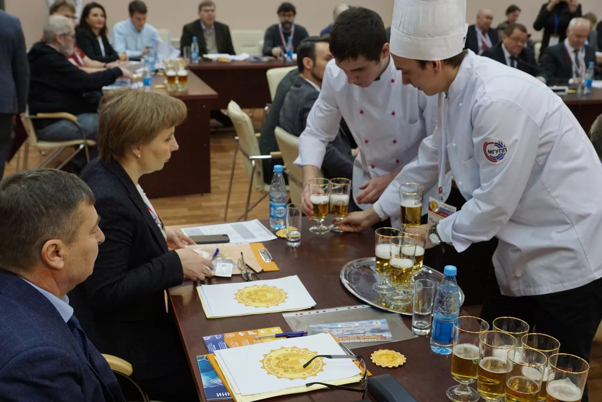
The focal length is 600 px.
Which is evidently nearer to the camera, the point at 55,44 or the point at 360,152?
the point at 360,152

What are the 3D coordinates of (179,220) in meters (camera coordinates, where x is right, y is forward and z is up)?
(-0.90, 4.45, -0.14)

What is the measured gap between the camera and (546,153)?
166 centimetres

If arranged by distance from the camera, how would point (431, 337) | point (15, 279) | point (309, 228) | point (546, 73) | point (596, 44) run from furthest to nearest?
point (596, 44)
point (546, 73)
point (309, 228)
point (431, 337)
point (15, 279)

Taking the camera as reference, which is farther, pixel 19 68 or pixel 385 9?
pixel 385 9

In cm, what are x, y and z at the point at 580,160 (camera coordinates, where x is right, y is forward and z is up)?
(78, 169, 11)

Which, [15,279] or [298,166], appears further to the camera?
[298,166]

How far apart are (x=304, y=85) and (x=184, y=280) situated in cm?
203

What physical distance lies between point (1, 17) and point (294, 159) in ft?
7.26

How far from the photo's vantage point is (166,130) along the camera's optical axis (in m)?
1.87

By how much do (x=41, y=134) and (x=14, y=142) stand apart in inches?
8.0

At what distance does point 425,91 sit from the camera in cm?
182

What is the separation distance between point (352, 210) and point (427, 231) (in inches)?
40.6

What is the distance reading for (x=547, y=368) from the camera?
1153 millimetres

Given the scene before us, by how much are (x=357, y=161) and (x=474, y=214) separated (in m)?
1.06

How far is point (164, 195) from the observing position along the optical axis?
495 cm

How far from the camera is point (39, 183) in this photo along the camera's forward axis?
117cm

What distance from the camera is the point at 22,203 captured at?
1141mm

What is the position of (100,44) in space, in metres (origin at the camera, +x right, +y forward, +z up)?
(-2.23, 6.69, 1.73)

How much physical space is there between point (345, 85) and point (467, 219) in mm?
963

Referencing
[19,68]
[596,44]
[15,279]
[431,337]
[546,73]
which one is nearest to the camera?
[15,279]

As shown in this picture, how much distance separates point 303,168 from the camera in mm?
2670

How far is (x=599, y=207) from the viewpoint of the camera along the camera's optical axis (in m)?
1.70
